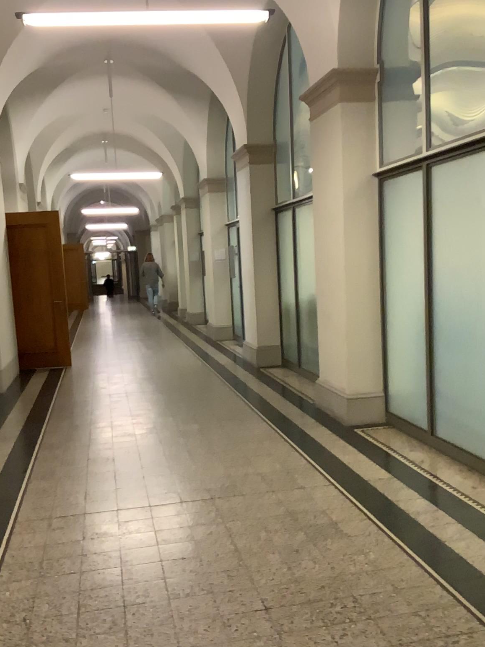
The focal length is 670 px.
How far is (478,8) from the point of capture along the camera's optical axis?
4.10 metres

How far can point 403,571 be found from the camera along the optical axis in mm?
3156

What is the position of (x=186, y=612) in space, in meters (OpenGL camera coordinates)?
(-0.24, -1.24, -2.87)

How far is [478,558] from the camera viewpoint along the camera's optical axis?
10.6 feet

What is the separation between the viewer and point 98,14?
13.1 feet

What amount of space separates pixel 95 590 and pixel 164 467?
68.5 inches

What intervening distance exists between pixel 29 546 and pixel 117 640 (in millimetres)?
1123

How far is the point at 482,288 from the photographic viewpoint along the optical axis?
175 inches

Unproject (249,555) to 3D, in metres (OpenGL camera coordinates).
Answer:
(0.04, -1.18, -3.40)

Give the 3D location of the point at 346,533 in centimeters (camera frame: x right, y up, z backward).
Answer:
(56, -113, -362)

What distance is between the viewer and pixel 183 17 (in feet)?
13.4

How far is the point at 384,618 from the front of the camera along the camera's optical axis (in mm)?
2761

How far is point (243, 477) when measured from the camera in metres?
4.60

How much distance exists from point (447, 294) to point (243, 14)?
235 centimetres

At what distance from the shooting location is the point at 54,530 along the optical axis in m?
3.77
